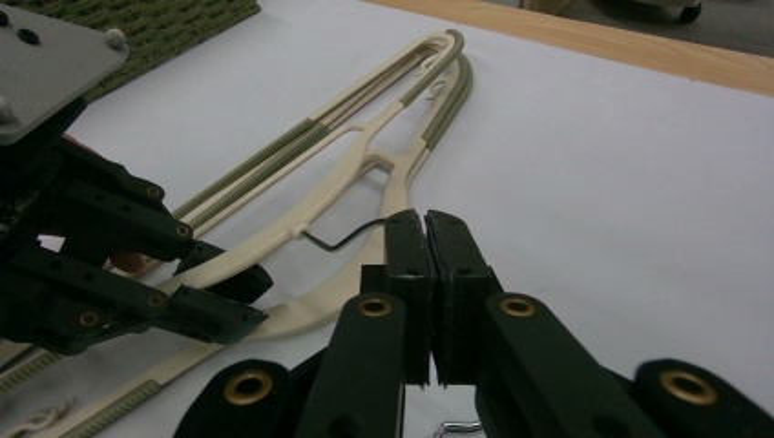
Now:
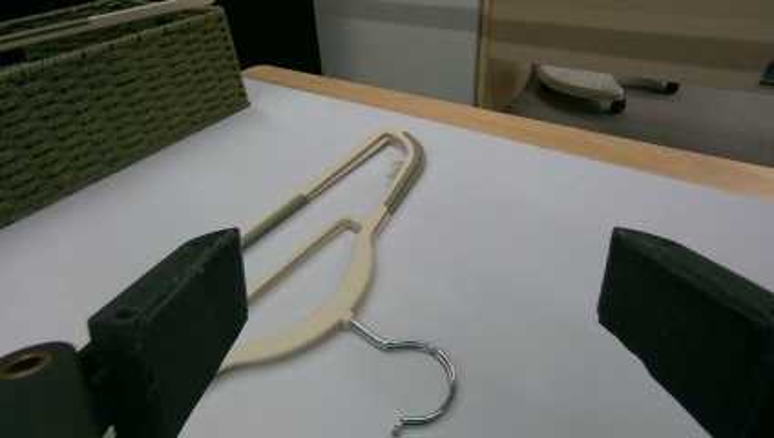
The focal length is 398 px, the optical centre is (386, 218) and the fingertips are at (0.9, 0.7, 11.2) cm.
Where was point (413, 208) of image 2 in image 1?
[457, 142]
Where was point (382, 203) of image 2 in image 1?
[420, 136]
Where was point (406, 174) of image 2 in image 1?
[449, 98]
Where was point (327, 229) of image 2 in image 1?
[351, 167]
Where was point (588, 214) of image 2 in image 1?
[687, 155]
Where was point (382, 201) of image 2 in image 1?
[420, 134]
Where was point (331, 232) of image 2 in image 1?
[356, 172]
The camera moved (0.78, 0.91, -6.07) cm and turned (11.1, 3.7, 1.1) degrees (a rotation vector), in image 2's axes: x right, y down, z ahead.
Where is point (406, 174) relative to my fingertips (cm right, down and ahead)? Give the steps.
In image 1: (449, 98)
Lens distortion: small, but the point shifts too little to triangulate reliably
Depth by eye ≈ 36.2 cm
Right of the camera = (x − centre x) × depth / focal length = (406 − 386) × 36.2 / 398 = 1.8 cm
Down from the camera = (y − centre y) × depth / focal length = (174 − 218) × 36.2 / 398 = -4.0 cm
From the fingertips = (right, down, depth) − fingertips = (1.8, -4.0, 36.2) − (0.9, 0.7, 11.2) = (0.9, -4.7, 25.0) cm
Is that point where the fingertips would close? no
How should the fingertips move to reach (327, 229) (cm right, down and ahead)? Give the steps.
In image 1: (351, 167)
Lens distortion: small
Corrected for the turn = (351, 167) rotated by (-11.1, -3.7, -1.1) degrees = (325, 245)
Parallax in y = 245 − 229 = 16 px
Pixels from centre = 245 − 218 = 27 px
Depth = (focal length × move down − pixels from centre × move ahead) / parallax = (398 × 0.91 − 27 × (-6.07)) / 16 = (362.18 − (-163.89)) / 16 = 526.07 / 16 = 32.9 cm
Right of the camera = (x − centre x) × depth / focal length = (327 − 386) × 32.9 / 398 = -4.9 cm
Down from the camera = (y − centre y) × depth / focal length = (229 − 218) × 32.9 / 398 = 0.9 cm
From the fingertips = (right, down, depth) − fingertips = (-4.9, 0.9, 32.9) − (0.9, 0.7, 11.2) = (-5.8, 0.2, 21.7) cm
Is that point where the fingertips would close? no
